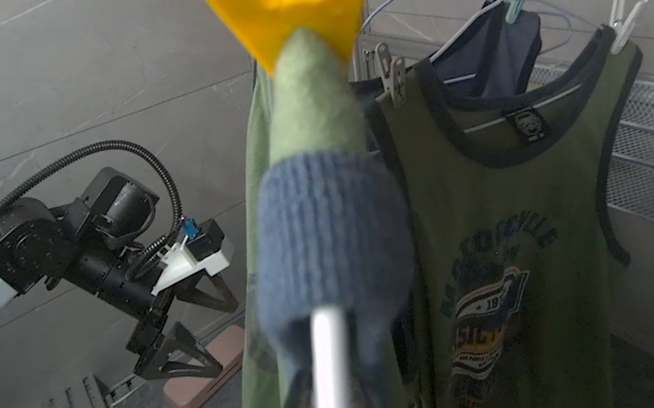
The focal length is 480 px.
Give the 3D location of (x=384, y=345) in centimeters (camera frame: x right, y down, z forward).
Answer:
(0.8, 1.8, 7.4)

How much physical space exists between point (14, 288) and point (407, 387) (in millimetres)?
405

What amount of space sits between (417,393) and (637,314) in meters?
0.504

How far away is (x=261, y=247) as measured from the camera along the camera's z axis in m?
0.080

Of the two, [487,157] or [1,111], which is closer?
[487,157]

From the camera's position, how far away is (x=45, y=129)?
75.7 cm

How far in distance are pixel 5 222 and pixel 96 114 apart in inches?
13.89

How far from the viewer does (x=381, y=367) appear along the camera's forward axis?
0.238 feet

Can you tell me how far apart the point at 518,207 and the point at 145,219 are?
1.368ft

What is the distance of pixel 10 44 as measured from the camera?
0.687m

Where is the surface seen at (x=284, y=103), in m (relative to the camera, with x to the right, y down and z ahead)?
(-0.008, -0.017, 0.085)

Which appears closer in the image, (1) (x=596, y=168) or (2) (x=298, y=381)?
(2) (x=298, y=381)

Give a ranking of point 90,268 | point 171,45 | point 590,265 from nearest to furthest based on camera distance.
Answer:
point 90,268
point 590,265
point 171,45

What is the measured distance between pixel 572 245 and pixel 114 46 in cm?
73.2

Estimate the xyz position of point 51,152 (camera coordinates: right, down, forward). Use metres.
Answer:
(-0.438, -0.082, 0.776)

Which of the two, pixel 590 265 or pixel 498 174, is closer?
pixel 498 174

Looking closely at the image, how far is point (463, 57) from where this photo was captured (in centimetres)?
56.7

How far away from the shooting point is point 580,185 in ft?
1.818

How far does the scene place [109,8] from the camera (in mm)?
747

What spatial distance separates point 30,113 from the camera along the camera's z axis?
73.6 cm

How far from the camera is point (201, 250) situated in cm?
53.3

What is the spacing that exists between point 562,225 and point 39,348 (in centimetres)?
86.0

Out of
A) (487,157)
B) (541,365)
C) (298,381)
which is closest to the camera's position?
(298,381)
